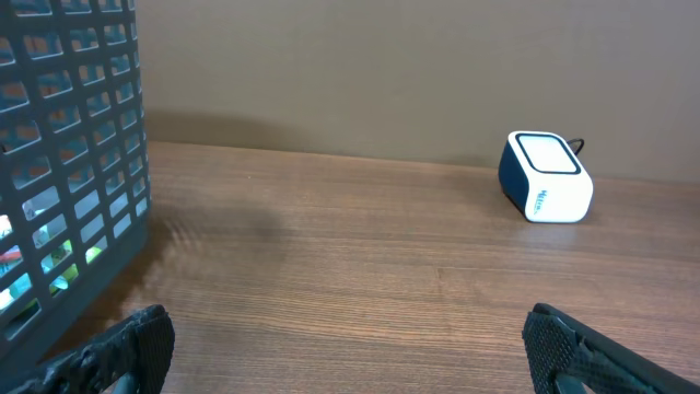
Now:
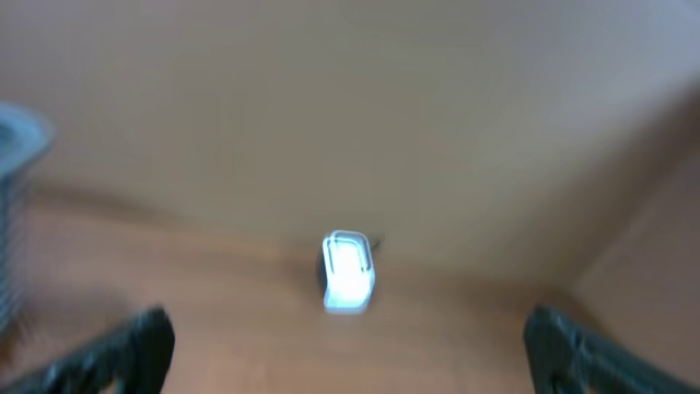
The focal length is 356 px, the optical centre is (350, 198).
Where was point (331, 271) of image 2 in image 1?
[531, 168]
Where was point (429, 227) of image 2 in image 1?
[663, 110]
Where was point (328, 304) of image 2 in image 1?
[532, 214]
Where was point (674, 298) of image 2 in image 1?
out of view
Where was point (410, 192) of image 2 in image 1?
[631, 53]
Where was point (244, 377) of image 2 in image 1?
[438, 292]
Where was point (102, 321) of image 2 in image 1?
[251, 229]
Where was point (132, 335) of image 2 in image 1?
on the gripper
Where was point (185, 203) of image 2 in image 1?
[326, 117]
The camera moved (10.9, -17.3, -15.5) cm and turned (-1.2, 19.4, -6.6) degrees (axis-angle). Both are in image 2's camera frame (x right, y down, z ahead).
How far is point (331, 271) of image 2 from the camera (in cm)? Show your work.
Same point in image 1: (531, 168)
Lens distortion: small
Corrected for the turn = (531, 168) rotated by (1.2, -19.4, 6.6) degrees = (400, 176)
Shift in y = 176 − 271 = -95 px
Pixels from centre = 176 − 198 = -22 px
Depth = (focal length × move down − pixels from centre × move ahead) ÷ shift = (356 × (-17.3) − (-22) × (-15.5)) ÷ (-95) = (-6158.8 − 341) ÷ (-95) = -6499.8 ÷ (-95) = 68.4 cm
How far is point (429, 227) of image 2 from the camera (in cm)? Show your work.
Same point in image 1: (663, 110)
Lens distortion: small
Corrected for the turn = (663, 110) rotated by (1.2, -19.4, 6.6) degrees = (500, 143)
Shift in y = 143 − 227 = -84 px
Pixels from centre = 143 − 198 = -55 px
Depth = (focal length × move down − pixels from centre × move ahead) ÷ shift = (356 × (-17.3) − (-55) × (-15.5)) ÷ (-84) = (-6158.8 − 852.5) ÷ (-84) = -7011.3 ÷ (-84) = 83.5 cm
